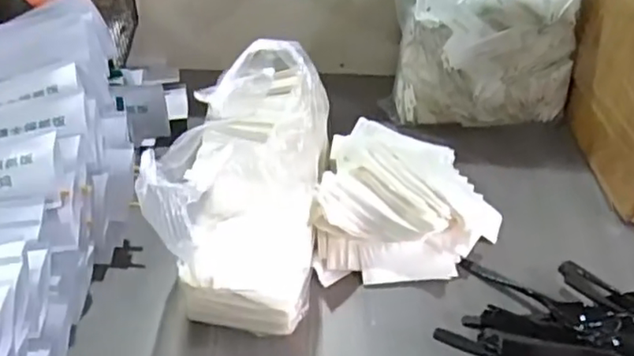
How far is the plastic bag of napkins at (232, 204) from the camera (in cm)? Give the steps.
Edge pixels: (258, 39), (225, 325)
True size ~ 27.2 cm
Apparent size = sqrt((258 - 225)**2 + (325 - 39)**2) = 288 px
Focal length ~ 620 px
Distance from the camera = focal length * true size / apparent size = 620 * 27.2 / 288 = 58.6 cm
